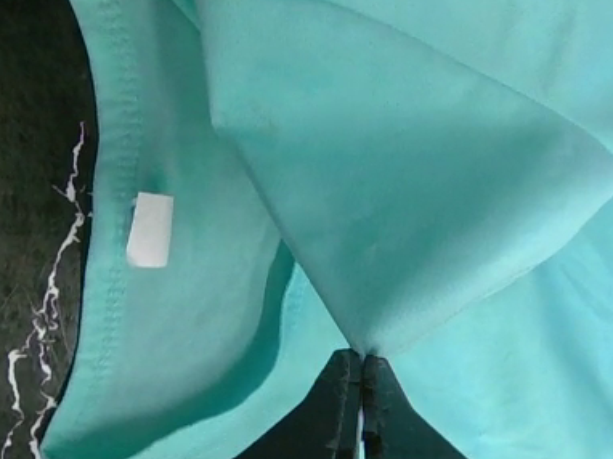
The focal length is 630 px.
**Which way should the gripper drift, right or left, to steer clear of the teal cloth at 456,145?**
Left.

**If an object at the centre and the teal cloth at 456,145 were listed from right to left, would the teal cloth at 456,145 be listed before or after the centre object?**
Before.

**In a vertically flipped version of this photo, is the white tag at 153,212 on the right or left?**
Left.

